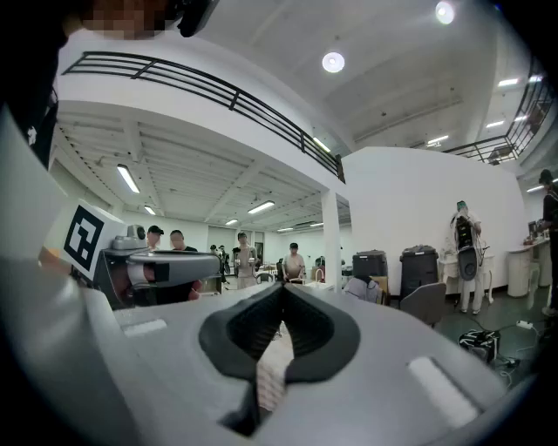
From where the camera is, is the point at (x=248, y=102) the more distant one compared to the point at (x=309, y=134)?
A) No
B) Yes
A
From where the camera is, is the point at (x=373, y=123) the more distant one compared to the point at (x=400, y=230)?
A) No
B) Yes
B
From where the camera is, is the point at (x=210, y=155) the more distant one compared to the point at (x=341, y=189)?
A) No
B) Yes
A
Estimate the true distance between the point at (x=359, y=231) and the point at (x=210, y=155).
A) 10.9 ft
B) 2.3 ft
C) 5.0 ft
A
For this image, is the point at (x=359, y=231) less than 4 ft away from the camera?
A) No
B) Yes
A
